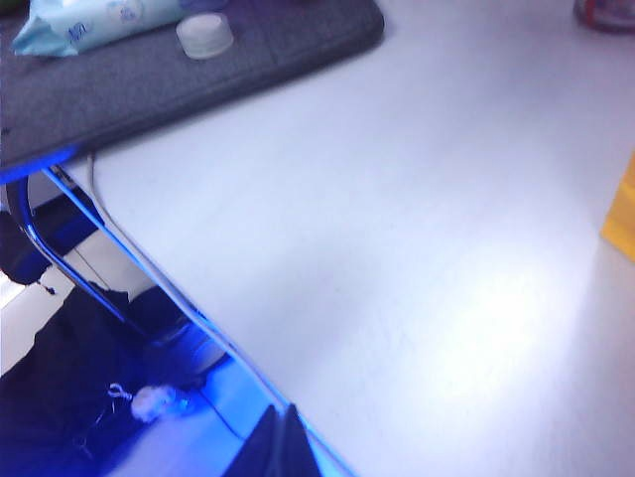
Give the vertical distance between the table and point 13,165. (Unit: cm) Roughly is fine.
3 centimeters
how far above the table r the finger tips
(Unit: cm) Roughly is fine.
14 centimeters
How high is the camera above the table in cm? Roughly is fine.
24 centimeters
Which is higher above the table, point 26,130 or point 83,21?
point 83,21
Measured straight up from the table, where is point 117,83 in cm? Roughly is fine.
3 centimeters
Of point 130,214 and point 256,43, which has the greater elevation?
point 256,43
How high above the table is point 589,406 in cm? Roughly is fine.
0 centimeters
